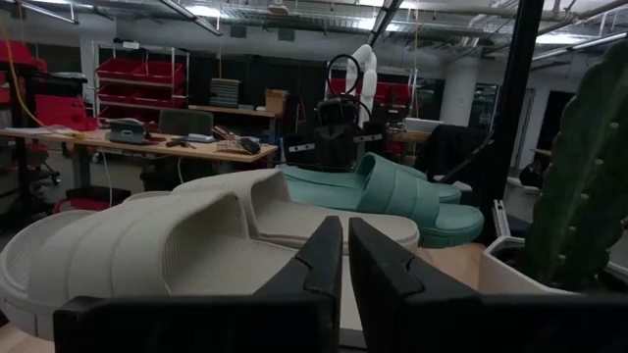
Give the horizontal offset in the image from the fingertips to the teal slide at x=351, y=180. (Unit: m) 0.041 right
Along the gripper's pointing direction, how far is the fingertip plane from the teal slide at x=351, y=180? (Unit: m) Just the number. 0.343
